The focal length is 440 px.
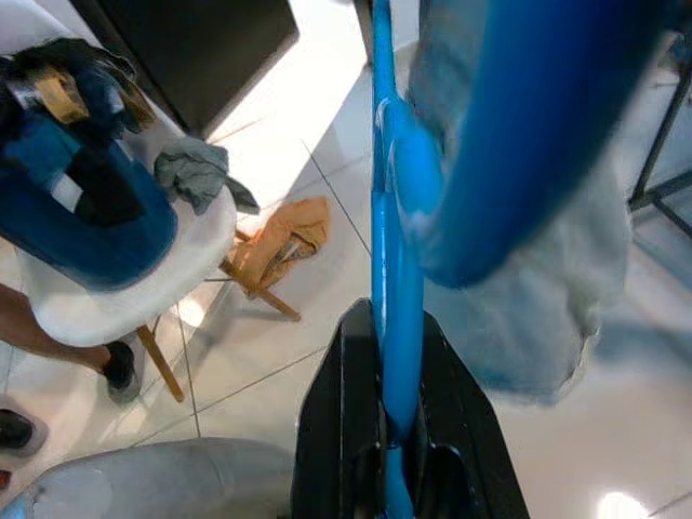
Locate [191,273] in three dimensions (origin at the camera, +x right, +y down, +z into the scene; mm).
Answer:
(-281, 34, 794)

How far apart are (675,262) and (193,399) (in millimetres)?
1123

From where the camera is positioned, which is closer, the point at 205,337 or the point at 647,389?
the point at 647,389

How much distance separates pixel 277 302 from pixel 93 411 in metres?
0.590

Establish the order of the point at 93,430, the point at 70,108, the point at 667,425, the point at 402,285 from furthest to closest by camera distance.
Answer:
the point at 93,430 > the point at 667,425 > the point at 70,108 > the point at 402,285

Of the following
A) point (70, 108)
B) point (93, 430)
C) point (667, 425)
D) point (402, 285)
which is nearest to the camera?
point (402, 285)

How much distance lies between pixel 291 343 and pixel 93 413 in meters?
0.566

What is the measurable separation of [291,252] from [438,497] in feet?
3.827

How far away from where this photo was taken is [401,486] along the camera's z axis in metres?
0.071

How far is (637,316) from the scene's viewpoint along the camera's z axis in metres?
0.872

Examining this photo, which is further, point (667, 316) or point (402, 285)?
point (667, 316)

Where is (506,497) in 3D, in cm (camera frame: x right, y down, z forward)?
(2.3, 3.5, 6.1)

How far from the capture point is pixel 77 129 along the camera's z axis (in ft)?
1.907

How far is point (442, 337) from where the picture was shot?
0.280 ft

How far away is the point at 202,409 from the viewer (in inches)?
40.81

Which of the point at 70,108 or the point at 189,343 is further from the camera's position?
the point at 189,343

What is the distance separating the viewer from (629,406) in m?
0.803

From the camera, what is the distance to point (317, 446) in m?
0.067

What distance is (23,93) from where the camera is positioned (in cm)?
53.5

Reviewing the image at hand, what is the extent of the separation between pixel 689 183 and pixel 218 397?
1.128m

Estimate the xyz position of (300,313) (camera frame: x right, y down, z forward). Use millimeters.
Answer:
(-117, 149, 1111)

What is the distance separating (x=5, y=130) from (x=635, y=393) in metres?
1.072

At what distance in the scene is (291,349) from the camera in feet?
3.470
